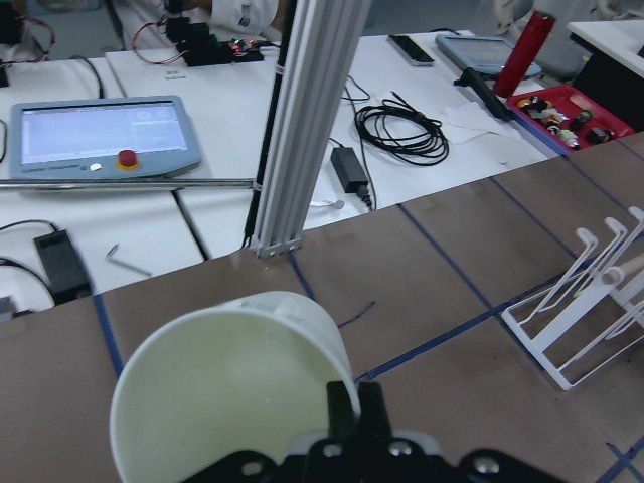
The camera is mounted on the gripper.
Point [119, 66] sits 102.0 cm from the camera.
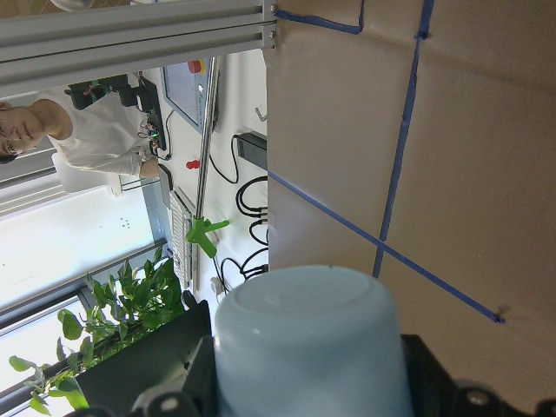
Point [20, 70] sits 36.2 cm from the camera.
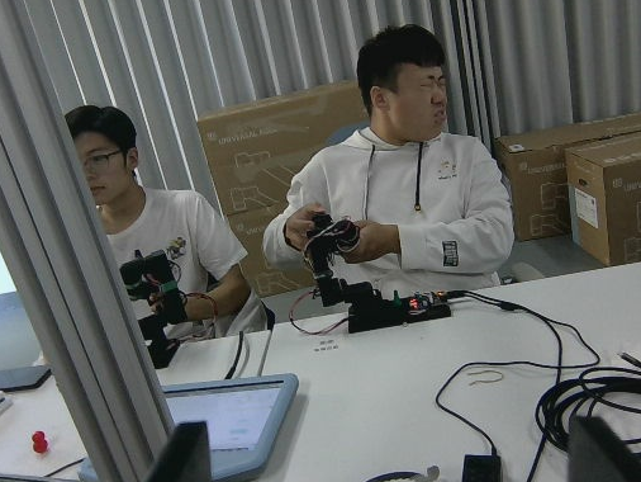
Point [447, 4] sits 302.1 cm from the camera.
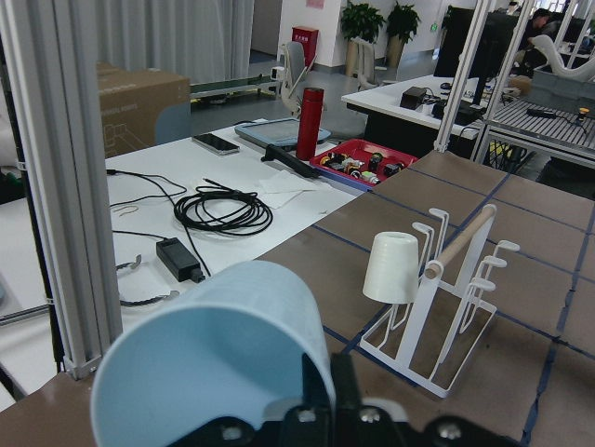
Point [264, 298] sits 14.8 cm from the camera.
